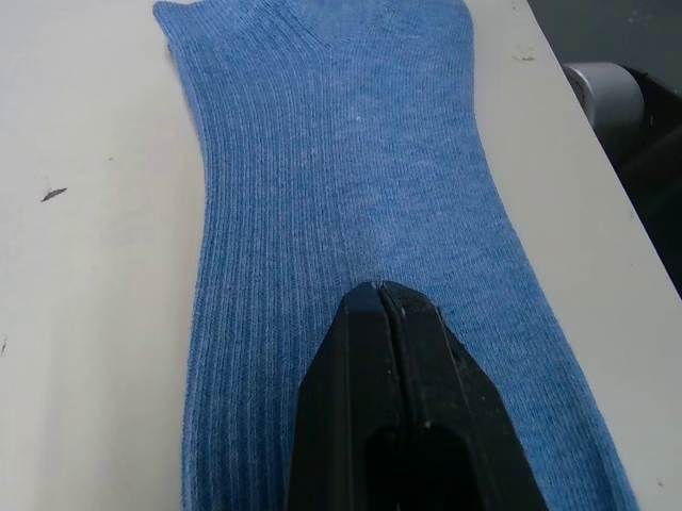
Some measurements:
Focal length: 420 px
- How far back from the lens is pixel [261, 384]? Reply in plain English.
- Somewhere near 8.6 cm.
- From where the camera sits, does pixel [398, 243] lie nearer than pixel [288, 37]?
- Yes.
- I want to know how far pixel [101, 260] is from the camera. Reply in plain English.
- Somewhere near 10.9 cm.
